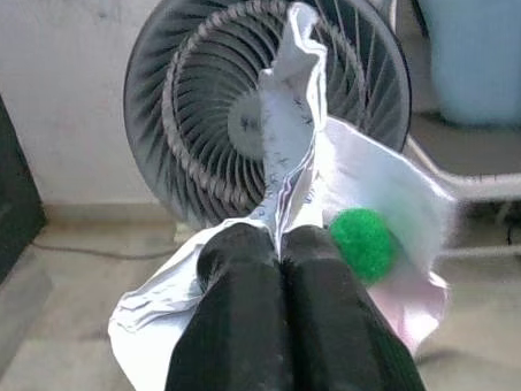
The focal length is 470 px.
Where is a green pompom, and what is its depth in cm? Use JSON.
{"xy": [360, 234], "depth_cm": 11.4}
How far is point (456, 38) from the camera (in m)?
0.92
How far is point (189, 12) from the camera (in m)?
0.39
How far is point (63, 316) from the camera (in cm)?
116.1
